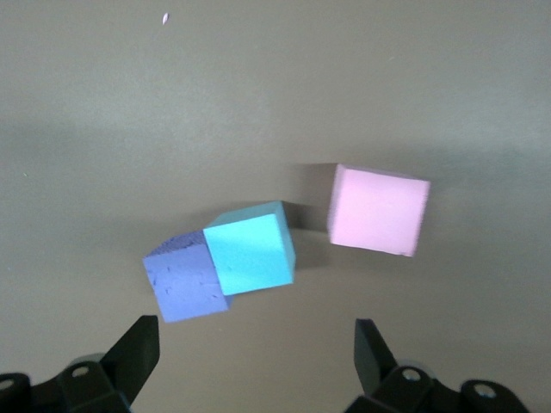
If the image were mistakenly rotated a full 360 degrees, which side of centre would the pink block seen at (x=377, y=206) land on, right or left?
right
To list the pink block seen at (x=377, y=206) after the blue block seen at (x=181, y=270) when naming things across the image from one edge to the other, which edge, right or left, do you begin at?
left
Discarding the one that sits higher in the picture, which of the pink block seen at (x=377, y=206) or the blue block seen at (x=181, y=270) is kept?
the blue block
Suppose you stand behind the camera facing the same way. Which shoulder, right or left, is the blue block seen at (x=181, y=270) closer to?
left
